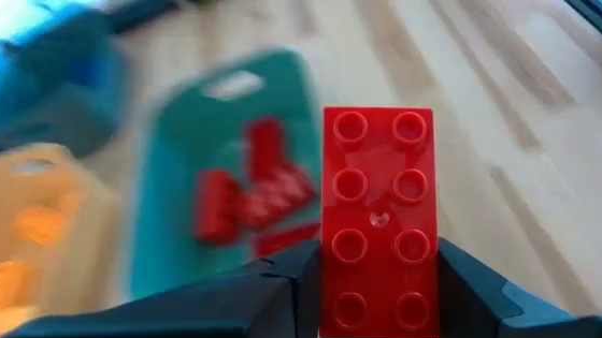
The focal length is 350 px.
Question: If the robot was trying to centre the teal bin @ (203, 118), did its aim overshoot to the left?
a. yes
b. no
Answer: b

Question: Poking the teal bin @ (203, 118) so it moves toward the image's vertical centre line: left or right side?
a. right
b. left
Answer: b

